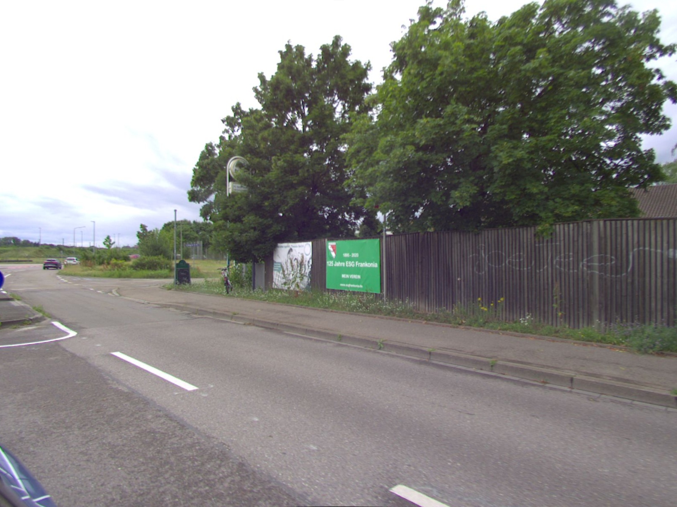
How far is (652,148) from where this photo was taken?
32.5 ft

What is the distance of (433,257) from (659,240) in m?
4.53

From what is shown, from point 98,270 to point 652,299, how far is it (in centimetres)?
5318

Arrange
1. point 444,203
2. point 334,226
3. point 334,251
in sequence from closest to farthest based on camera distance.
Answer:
1. point 444,203
2. point 334,251
3. point 334,226

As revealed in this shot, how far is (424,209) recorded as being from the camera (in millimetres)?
9493

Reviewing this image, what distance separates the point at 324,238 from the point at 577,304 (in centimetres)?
926

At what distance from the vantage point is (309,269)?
47.2 feet

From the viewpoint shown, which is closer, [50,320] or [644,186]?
[644,186]

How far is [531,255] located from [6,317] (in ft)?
39.3

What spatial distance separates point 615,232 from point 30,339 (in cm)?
1087

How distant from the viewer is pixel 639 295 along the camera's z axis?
22.8 ft

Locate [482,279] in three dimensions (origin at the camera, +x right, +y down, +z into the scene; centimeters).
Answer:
(316, 54, 923)

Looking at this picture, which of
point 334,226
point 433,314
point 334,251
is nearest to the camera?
point 433,314

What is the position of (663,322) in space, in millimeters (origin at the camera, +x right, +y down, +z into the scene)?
(5114, 1055, 6613)

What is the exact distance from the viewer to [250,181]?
1533 cm

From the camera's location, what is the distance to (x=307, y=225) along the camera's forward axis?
57.8 feet

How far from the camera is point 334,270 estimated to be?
13312mm

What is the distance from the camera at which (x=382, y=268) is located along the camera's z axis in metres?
11.7

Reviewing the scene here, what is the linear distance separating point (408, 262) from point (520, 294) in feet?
10.1

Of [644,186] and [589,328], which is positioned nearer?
[589,328]

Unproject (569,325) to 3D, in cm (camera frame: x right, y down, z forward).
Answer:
(413, 126, 754)

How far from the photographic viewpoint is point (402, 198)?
921 cm

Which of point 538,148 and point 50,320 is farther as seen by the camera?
point 50,320
